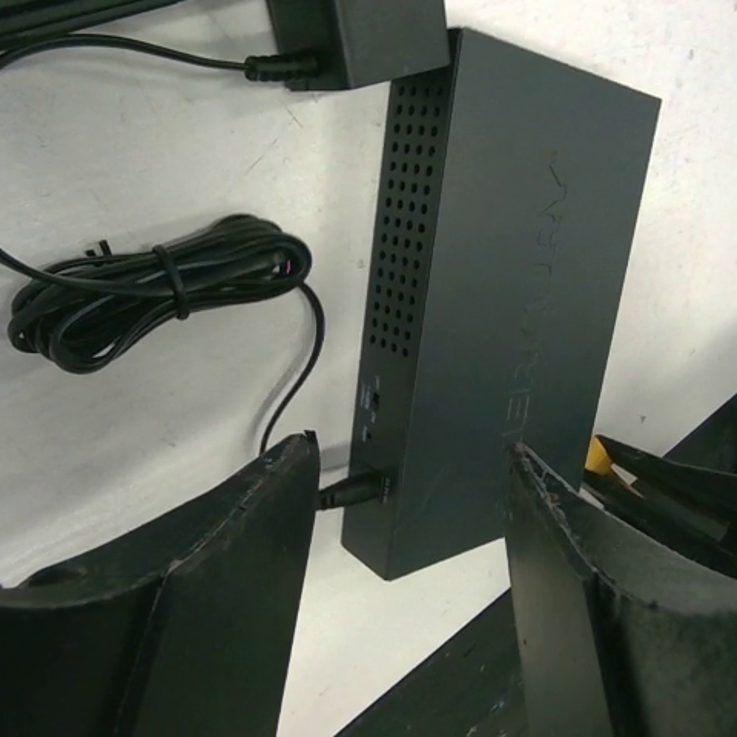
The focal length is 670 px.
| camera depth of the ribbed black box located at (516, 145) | 19 centimetres. |
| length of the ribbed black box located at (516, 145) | 16 centimetres. |
